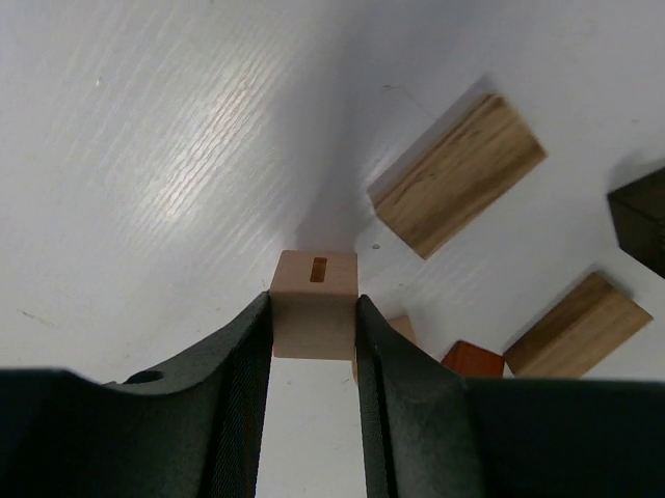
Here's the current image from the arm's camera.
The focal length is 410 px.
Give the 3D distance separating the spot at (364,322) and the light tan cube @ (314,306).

~1.0 in.

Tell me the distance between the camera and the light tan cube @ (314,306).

~5.3 in.

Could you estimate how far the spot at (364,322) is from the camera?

~4.5 in.

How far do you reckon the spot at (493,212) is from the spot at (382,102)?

~2.6 in.

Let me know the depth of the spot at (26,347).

~7.7 in.

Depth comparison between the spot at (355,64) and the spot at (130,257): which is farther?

The spot at (130,257).

